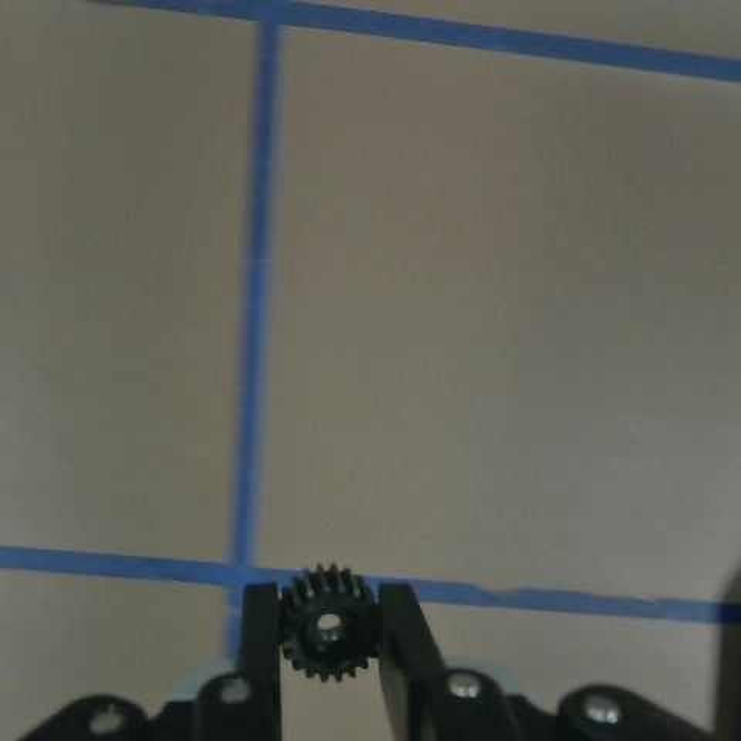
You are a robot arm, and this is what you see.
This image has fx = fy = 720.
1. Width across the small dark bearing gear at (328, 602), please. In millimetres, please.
19 mm
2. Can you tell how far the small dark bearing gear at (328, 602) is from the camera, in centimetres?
14.2 cm
